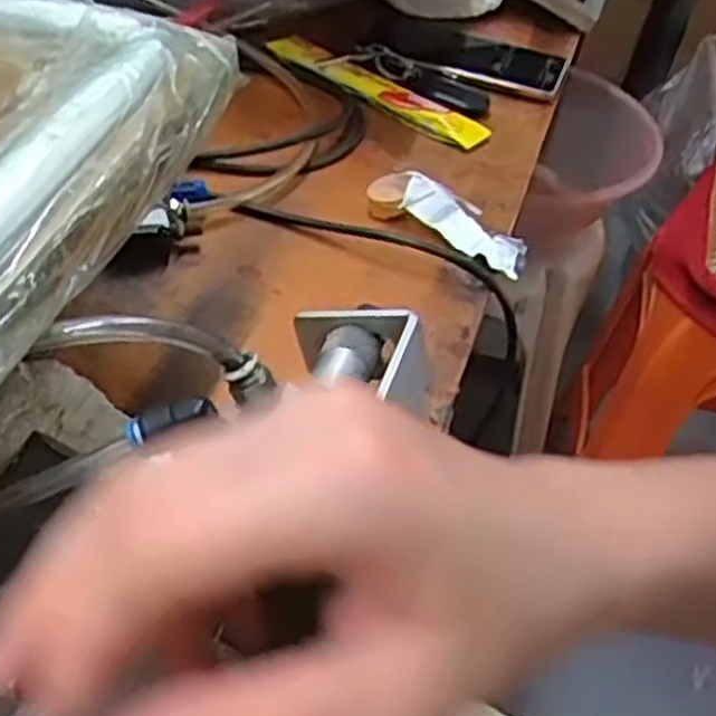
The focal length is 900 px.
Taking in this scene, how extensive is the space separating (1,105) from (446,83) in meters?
0.435

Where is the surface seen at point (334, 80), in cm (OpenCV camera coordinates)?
(-1.9, -21.7, 70.4)

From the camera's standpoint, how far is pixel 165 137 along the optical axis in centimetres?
34.9

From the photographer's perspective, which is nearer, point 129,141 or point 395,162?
point 129,141

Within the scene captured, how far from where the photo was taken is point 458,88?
0.702m

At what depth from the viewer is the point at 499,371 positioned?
1453mm

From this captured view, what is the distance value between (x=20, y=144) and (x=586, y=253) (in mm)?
908

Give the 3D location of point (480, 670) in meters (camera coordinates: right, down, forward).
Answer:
(0.024, 0.063, 0.183)

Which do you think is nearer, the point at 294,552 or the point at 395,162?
the point at 294,552

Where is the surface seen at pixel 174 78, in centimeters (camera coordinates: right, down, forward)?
(-7.6, -11.6, 36.7)

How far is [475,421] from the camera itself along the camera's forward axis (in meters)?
1.472

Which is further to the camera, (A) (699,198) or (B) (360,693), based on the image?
(A) (699,198)

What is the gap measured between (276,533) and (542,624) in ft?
0.220

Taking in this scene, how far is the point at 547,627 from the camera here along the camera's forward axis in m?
0.196

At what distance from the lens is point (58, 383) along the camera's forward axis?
0.365m

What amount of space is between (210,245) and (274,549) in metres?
0.385

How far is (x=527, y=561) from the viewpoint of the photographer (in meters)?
0.193

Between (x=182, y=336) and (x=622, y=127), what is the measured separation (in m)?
0.987

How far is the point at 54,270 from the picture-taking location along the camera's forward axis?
283 mm

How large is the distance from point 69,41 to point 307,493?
0.301 m

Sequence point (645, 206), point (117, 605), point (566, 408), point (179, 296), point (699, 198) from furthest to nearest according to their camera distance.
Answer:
1. point (566, 408)
2. point (645, 206)
3. point (699, 198)
4. point (179, 296)
5. point (117, 605)

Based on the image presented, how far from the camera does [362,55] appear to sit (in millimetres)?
724

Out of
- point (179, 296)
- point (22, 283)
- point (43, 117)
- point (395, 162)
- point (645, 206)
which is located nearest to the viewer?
point (22, 283)
